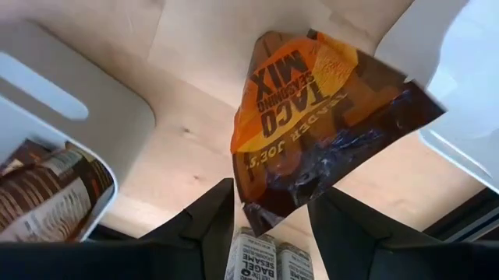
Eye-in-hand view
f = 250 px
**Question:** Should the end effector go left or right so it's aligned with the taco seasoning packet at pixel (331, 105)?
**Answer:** Right

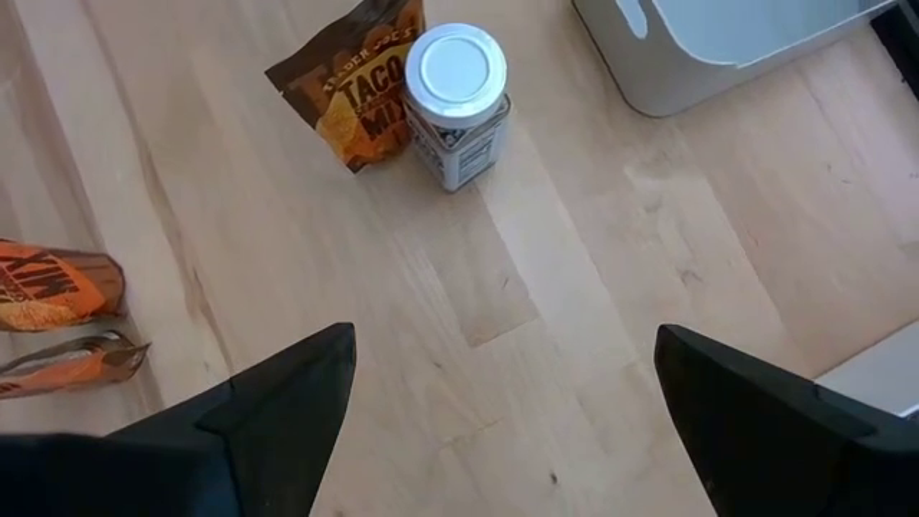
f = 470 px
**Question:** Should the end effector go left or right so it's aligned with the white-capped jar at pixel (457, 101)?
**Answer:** Left

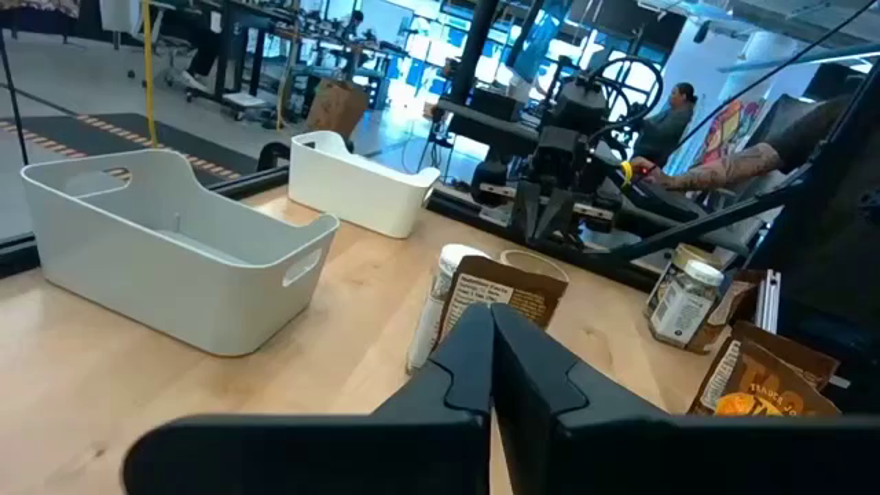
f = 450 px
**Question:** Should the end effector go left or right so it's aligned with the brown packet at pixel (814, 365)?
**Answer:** Right

